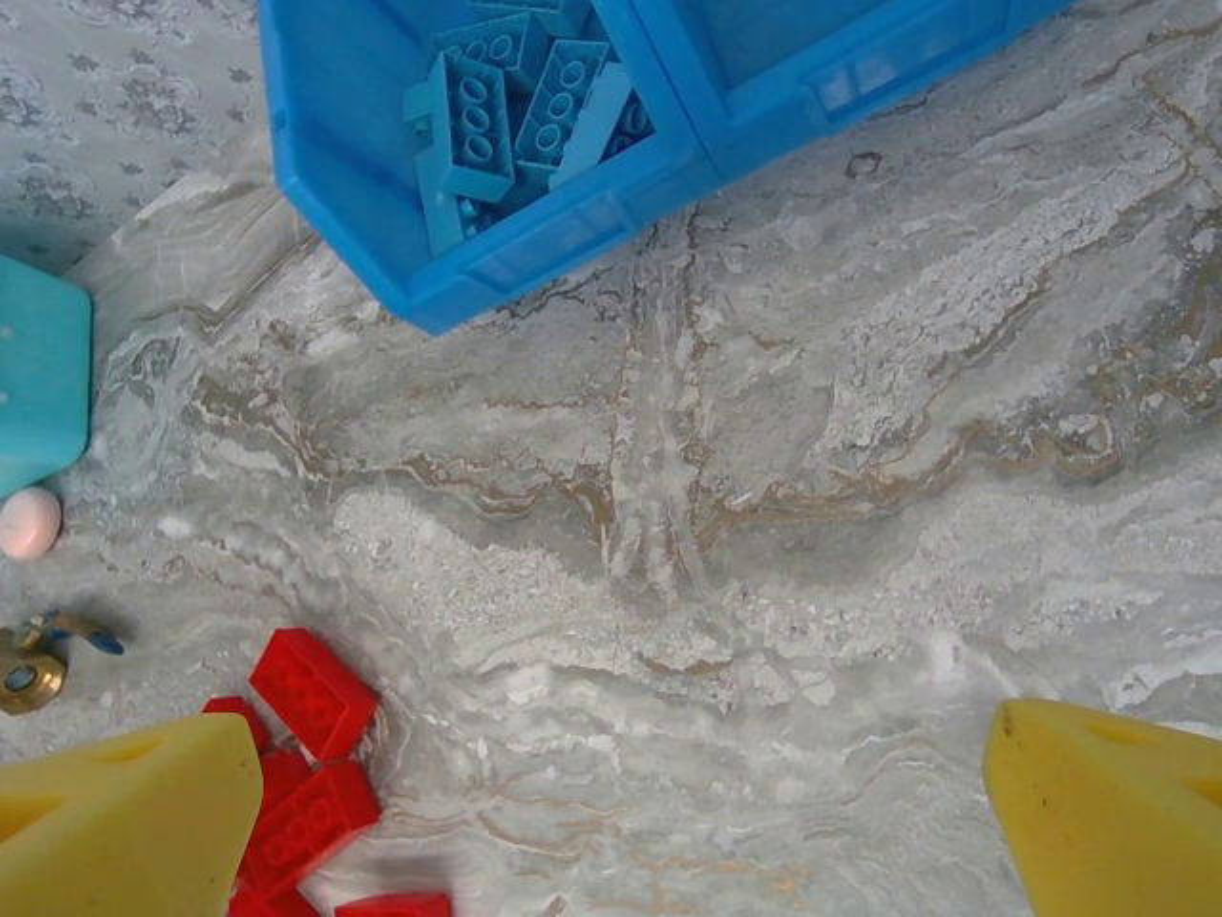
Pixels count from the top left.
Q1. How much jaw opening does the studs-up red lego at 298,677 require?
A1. ~3.9 cm.

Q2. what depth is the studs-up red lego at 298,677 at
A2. ~35.9 cm.

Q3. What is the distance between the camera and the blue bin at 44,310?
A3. ~50.8 cm.

